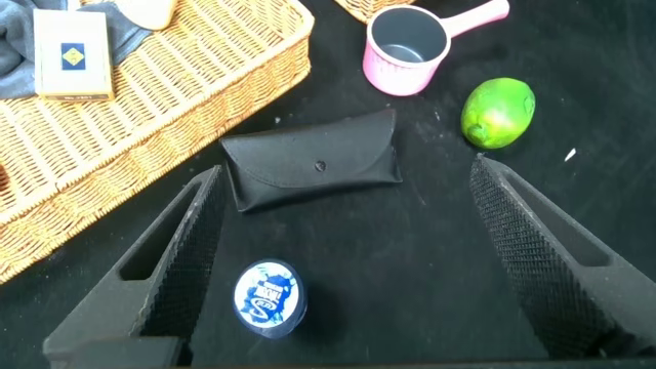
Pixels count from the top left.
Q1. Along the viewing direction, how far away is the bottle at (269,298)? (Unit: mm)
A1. Approximately 211 millimeters.

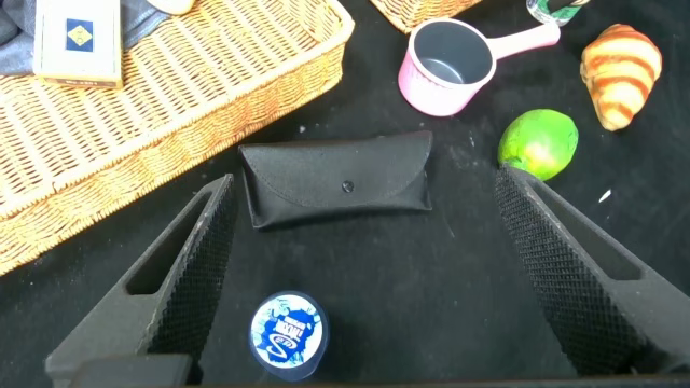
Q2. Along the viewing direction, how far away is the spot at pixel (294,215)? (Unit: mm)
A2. Approximately 294 millimeters.

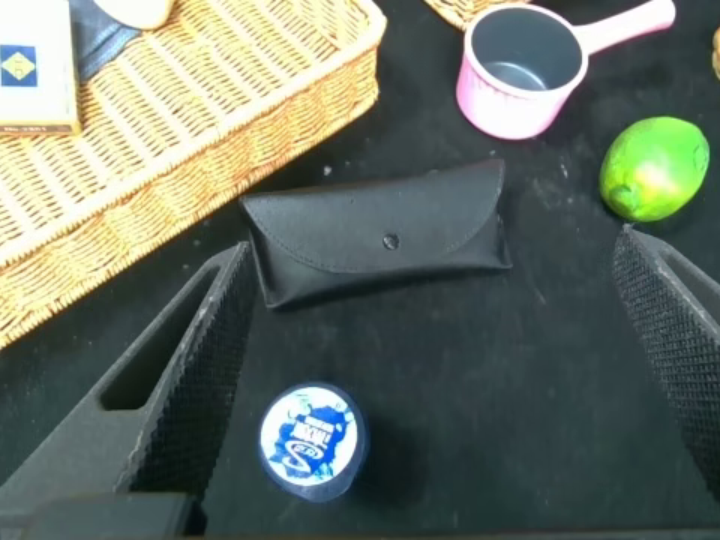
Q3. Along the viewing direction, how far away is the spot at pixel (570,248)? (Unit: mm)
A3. Approximately 331 millimeters.

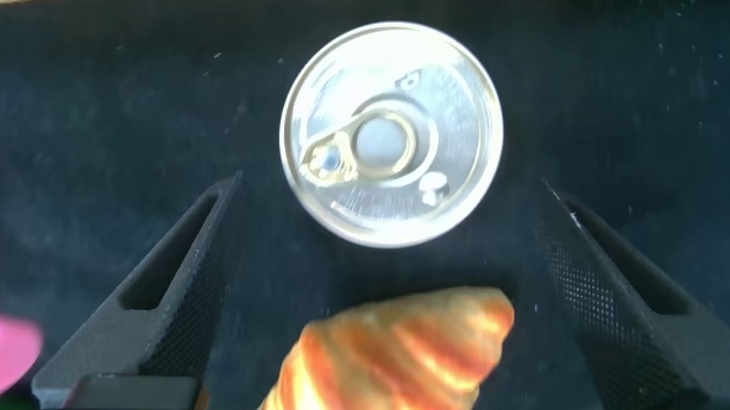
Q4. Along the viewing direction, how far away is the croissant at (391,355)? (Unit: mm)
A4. Approximately 146 millimeters.

